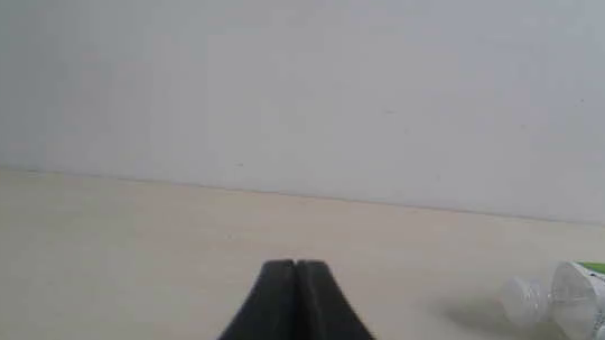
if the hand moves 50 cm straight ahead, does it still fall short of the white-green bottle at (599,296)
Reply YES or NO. NO.
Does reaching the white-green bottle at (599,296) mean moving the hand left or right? Right.
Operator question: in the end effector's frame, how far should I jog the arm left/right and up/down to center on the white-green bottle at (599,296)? Right: 25.5 cm / down: 20.5 cm.
